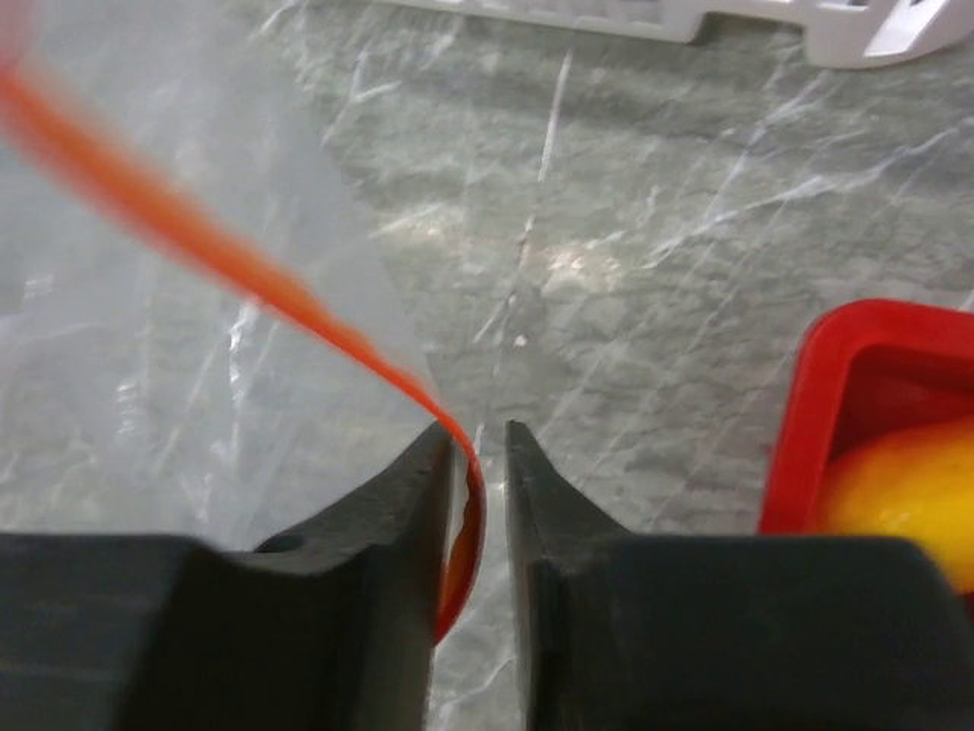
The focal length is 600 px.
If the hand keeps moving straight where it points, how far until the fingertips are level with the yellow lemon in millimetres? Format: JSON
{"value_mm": 12}

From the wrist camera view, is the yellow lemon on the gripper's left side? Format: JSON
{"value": false}

